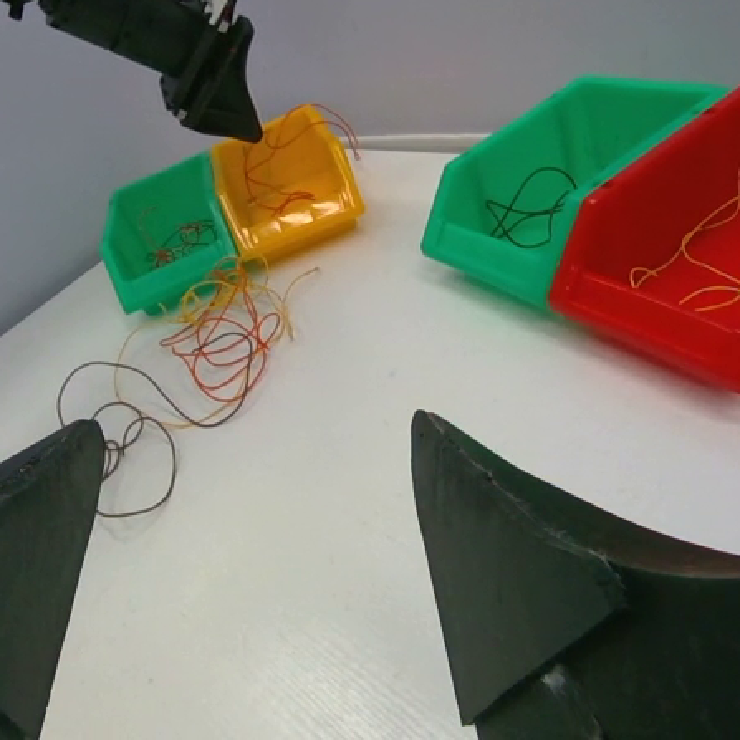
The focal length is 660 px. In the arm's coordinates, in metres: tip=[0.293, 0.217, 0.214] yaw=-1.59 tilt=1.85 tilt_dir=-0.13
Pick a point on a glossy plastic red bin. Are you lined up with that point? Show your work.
Glossy plastic red bin: pixel (633, 222)
Going straight down, the gripper lands: below the picture
Gap right in the picture ≈ 0.185 m
Gap up in the picture ≈ 0.253 m
Picture right, in the arm's axes = (cos(yaw), sin(yaw)) = (cos(-1.59), sin(-1.59)) = (-0.019, -1.000)
Picture up, in the arm's axes = (-sin(yaw), cos(yaw)) = (1.000, -0.019)
Move = gap right · picture right + gap up · picture up = 0.185 · (-0.019, -1.000) + 0.253 · (1.000, -0.019) = (0.249, -0.190) m
Target = tip + move = (0.293, 0.217) + (0.249, -0.190) = (0.542, 0.027) m
Length of the move = √(0.249² + (-0.190)²) = 0.313 m
Lined up (within 0.02 m)? 0.313 ≥ 0.02, so no
